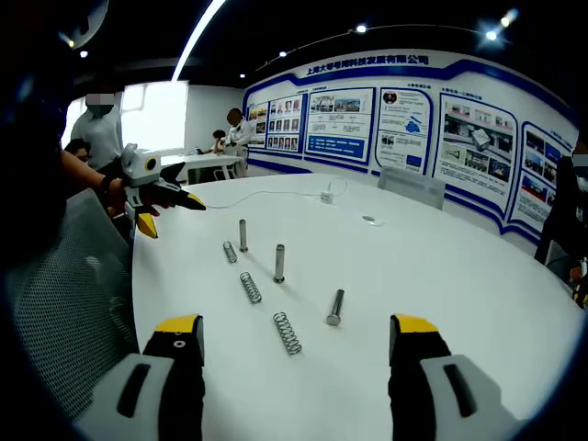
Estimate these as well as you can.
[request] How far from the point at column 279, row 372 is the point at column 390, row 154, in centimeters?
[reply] 239.6 centimeters
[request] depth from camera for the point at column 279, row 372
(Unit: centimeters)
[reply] 14.8 centimeters
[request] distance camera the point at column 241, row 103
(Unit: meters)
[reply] 4.158 meters
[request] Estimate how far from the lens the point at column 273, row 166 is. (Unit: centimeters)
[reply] 381.1 centimeters
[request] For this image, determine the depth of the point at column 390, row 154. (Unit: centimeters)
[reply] 201.5 centimeters
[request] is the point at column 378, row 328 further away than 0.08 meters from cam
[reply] yes
